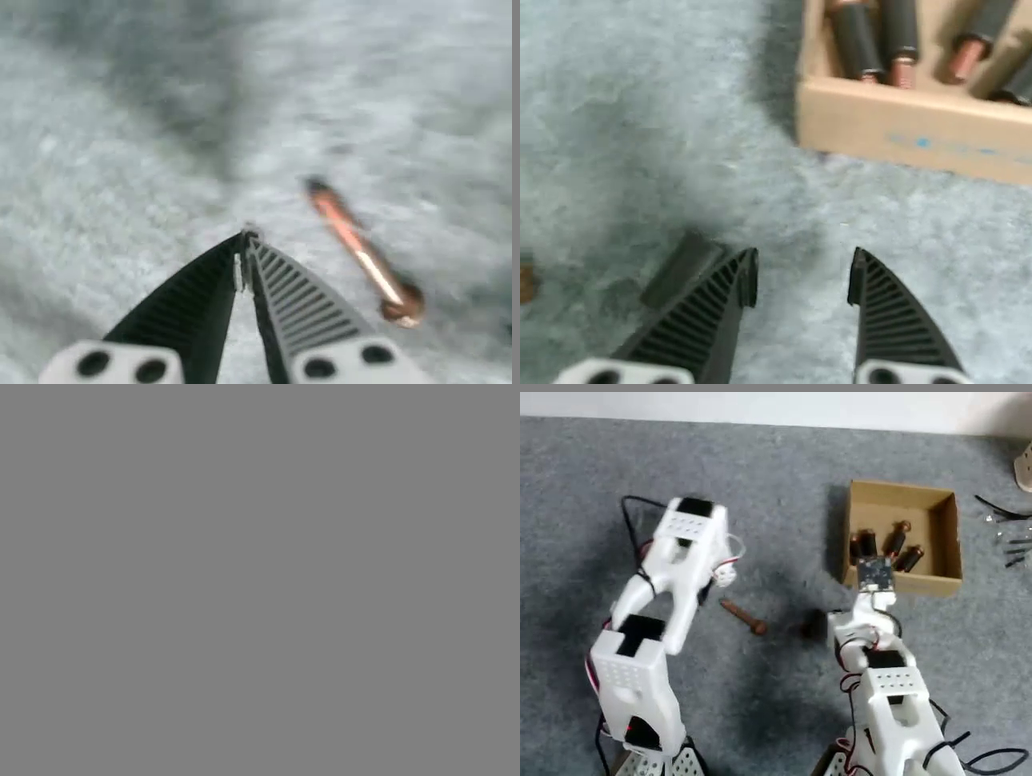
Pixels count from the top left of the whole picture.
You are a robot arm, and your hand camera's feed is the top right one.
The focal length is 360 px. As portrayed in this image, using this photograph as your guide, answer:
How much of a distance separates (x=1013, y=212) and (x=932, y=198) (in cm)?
3.2

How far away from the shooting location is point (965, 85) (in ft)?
0.532

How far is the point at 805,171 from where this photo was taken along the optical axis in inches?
6.04

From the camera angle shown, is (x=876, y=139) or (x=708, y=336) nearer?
(x=708, y=336)

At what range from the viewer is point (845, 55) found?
15.5 cm

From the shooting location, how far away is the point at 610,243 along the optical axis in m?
0.149

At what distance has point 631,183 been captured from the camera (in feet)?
0.510

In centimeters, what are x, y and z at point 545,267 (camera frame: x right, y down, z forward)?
(-9.8, 3.0, 14.8)

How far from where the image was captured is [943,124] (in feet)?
0.378

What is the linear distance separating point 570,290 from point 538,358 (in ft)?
0.090

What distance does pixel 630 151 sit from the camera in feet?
0.522

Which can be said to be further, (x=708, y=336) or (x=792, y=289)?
(x=792, y=289)

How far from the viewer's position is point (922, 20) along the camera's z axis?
172 mm

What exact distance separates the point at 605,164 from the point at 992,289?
166mm

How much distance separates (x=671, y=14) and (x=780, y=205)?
111 mm

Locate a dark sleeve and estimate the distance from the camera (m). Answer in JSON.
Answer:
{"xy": [684, 268], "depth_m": 0.139}

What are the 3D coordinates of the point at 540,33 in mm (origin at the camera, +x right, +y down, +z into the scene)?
(-122, -79, 179)

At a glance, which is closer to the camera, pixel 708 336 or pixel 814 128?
pixel 708 336
